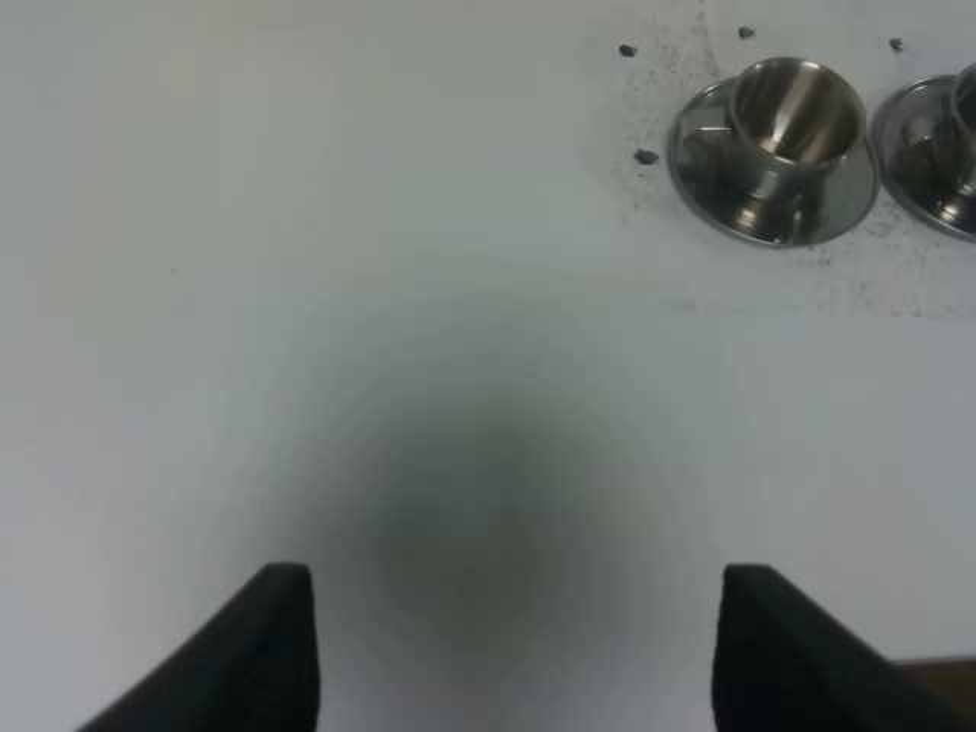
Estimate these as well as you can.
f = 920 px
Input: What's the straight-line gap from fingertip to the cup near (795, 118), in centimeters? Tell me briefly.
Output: The distance from the fingertips to the cup near (795, 118) is 34.4 cm.
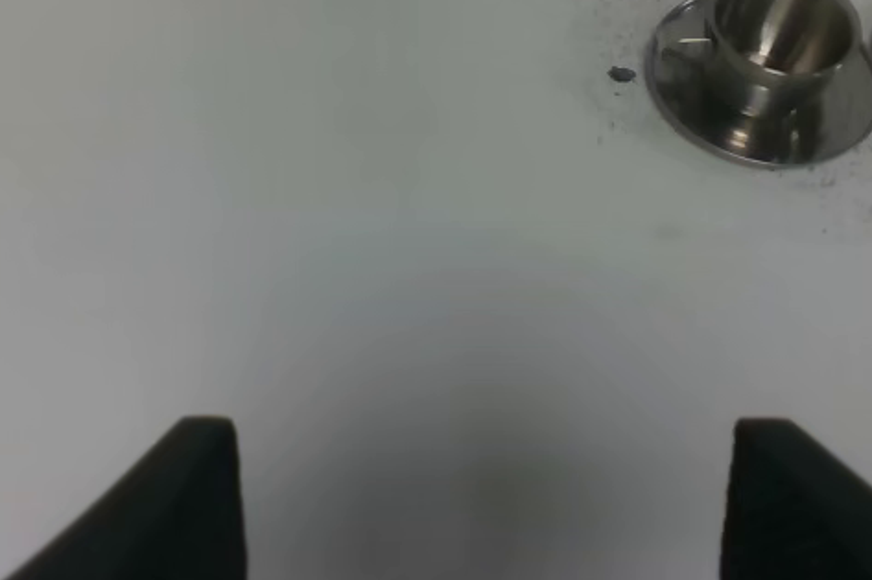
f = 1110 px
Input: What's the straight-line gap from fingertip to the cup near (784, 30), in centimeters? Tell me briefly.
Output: The distance from the fingertips to the cup near (784, 30) is 36.2 cm.
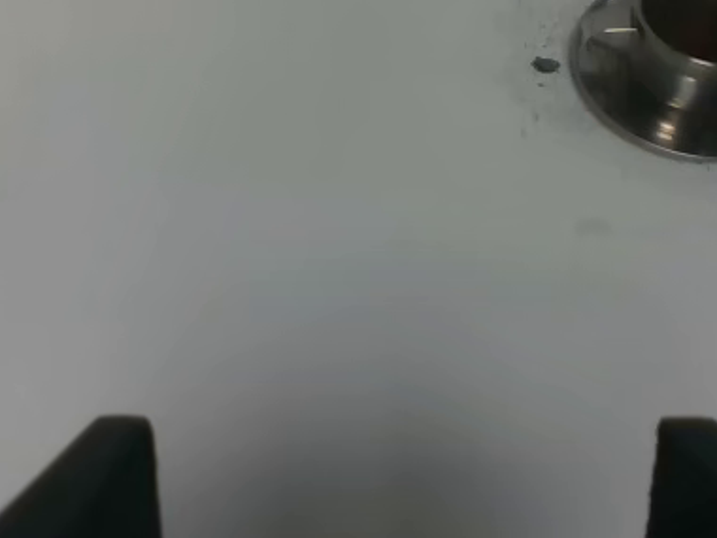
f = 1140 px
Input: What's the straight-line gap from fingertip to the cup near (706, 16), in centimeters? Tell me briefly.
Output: The distance from the fingertips to the cup near (706, 16) is 35.8 cm.
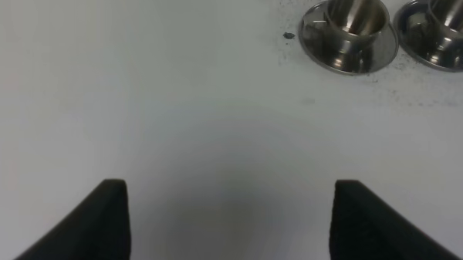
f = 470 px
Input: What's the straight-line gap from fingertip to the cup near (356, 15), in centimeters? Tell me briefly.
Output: The distance from the fingertips to the cup near (356, 15) is 36.2 cm.
